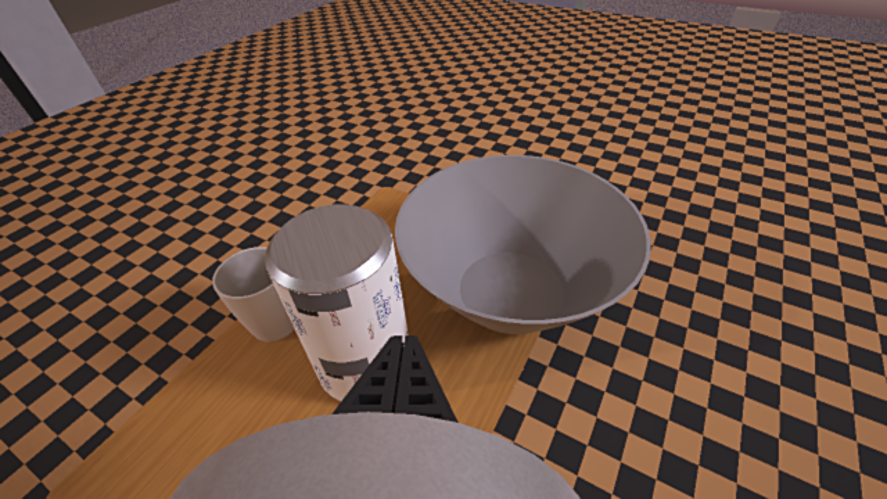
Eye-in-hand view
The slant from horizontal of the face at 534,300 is 0 degrees.
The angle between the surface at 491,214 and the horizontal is 58 degrees.
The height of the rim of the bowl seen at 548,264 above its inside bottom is 0.071 metres.
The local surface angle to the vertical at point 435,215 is 30 degrees.
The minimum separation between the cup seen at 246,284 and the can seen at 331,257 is 0.028 metres.
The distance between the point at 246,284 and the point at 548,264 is 0.243 metres.
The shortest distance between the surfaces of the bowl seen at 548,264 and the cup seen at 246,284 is 0.080 metres.
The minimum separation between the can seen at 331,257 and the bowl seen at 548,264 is 0.009 metres.
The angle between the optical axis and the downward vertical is 46 degrees.
